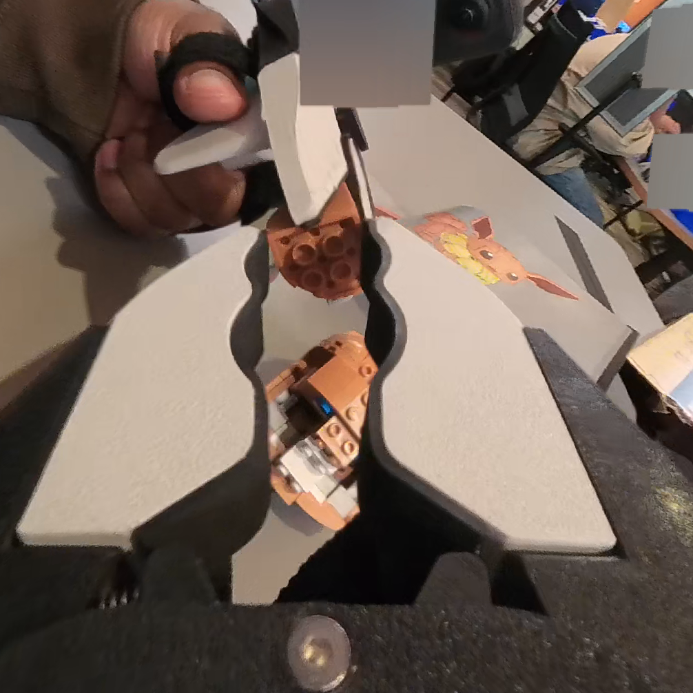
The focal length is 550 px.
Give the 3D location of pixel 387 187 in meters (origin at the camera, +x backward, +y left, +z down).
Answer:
(-0.458, -0.033, -0.141)

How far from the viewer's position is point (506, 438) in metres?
0.080

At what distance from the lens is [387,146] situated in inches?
19.84

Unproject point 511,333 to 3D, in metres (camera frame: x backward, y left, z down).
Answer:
(-0.097, -0.028, -0.004)

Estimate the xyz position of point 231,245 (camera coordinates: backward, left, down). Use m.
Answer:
(-0.112, 0.024, -0.022)

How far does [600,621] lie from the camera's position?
0.206ft

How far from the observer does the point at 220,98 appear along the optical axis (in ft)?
0.510

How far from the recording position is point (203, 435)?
0.076 metres

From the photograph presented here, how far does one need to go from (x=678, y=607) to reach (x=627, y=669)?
0.041 ft

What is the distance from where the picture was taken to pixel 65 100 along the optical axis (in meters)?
0.224

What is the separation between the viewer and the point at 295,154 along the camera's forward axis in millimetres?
138

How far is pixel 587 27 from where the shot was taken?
6.192 feet

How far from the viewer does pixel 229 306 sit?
97 millimetres
